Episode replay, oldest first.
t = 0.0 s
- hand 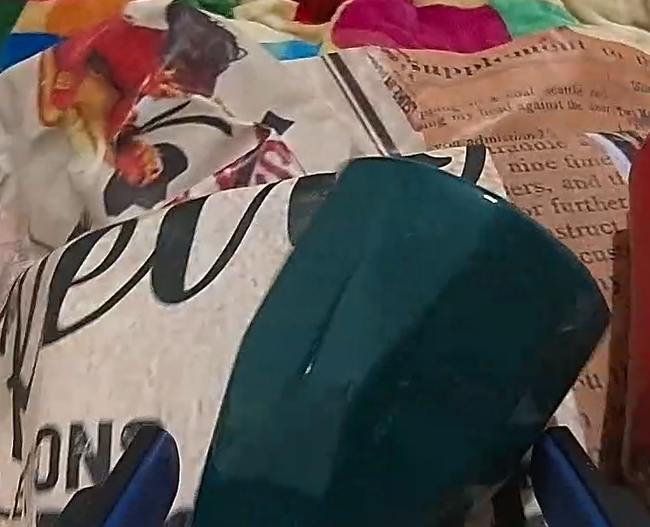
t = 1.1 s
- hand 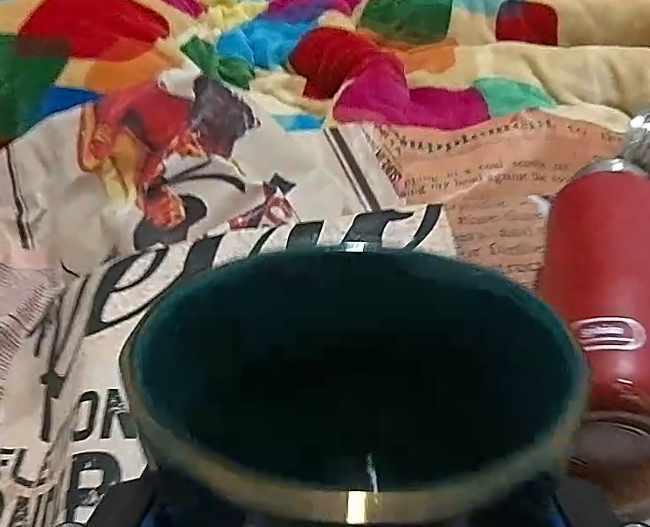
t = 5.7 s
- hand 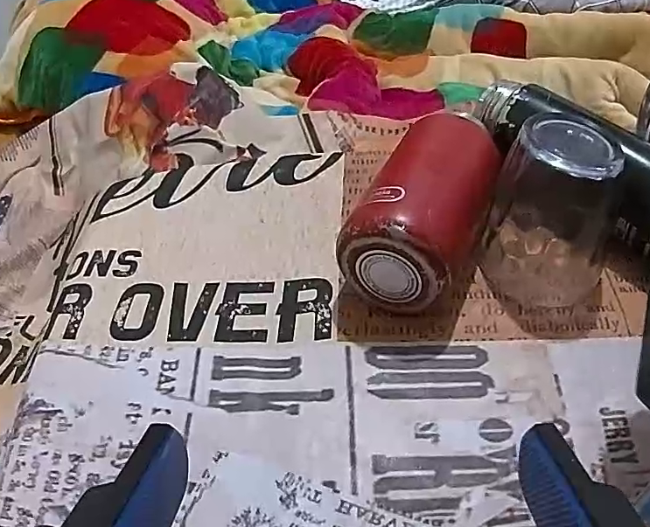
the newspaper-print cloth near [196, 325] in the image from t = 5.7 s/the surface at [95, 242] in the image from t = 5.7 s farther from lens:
the surface at [95, 242] in the image from t = 5.7 s
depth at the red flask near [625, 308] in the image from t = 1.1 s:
5.8 inches
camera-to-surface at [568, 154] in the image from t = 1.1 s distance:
16.7 inches
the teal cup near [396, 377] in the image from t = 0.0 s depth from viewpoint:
3.2 inches
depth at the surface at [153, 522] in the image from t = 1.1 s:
3.2 inches
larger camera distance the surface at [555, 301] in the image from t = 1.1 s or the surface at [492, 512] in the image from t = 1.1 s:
the surface at [555, 301] in the image from t = 1.1 s
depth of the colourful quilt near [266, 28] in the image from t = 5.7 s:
32.7 inches
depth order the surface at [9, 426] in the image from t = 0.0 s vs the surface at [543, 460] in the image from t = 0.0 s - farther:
the surface at [9, 426] in the image from t = 0.0 s
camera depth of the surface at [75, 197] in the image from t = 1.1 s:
16.5 inches
